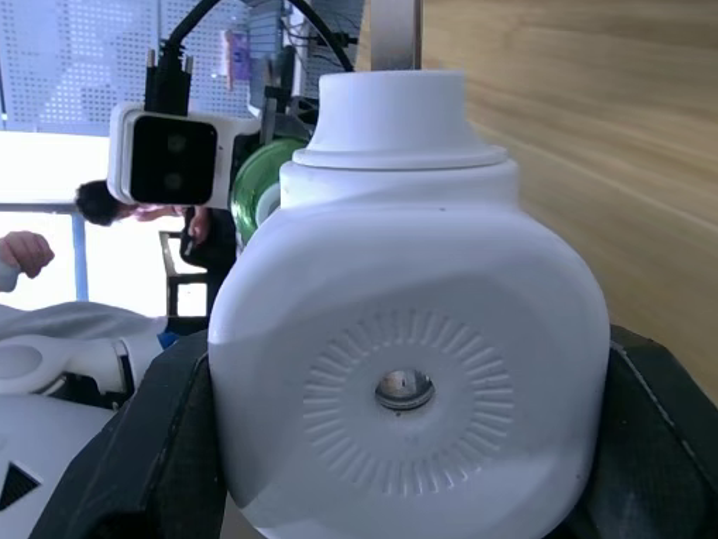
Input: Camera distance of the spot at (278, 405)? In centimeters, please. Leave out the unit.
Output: 7.8
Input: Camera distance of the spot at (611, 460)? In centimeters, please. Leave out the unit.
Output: 8.0
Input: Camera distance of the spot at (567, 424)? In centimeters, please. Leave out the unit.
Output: 7.9
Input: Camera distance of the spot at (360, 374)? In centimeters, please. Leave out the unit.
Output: 7.8
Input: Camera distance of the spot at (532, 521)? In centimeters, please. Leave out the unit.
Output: 8.2
